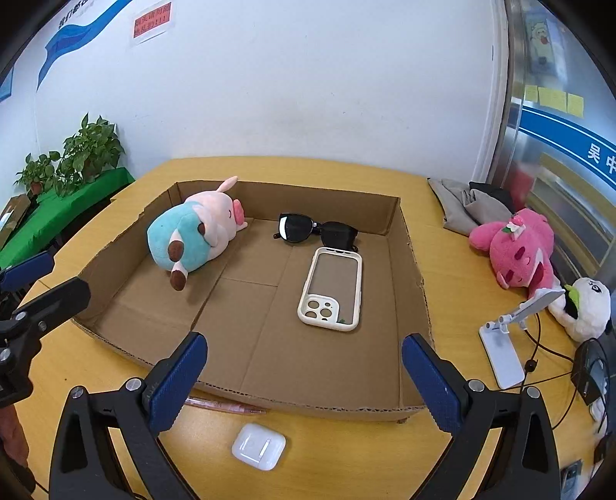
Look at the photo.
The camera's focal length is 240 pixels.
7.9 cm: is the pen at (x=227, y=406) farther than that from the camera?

Yes

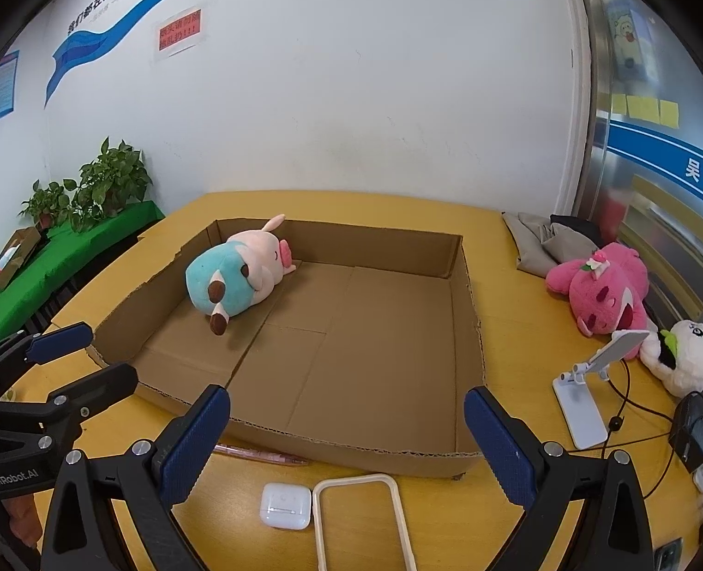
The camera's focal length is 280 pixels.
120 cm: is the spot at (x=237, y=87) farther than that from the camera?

No

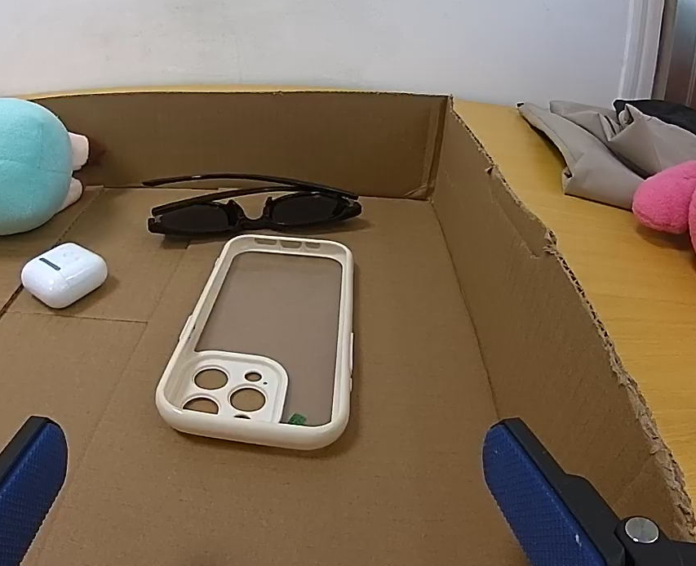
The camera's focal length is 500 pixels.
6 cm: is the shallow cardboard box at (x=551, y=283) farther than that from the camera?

Yes

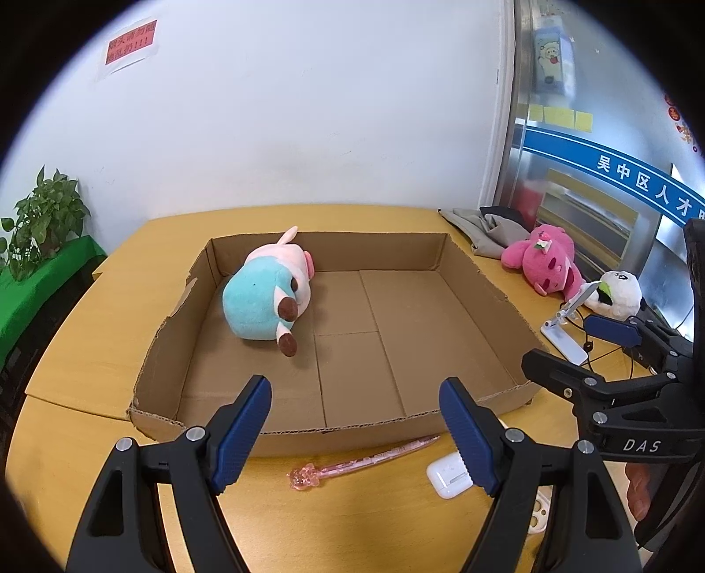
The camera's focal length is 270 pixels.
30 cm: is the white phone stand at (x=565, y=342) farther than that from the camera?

Yes

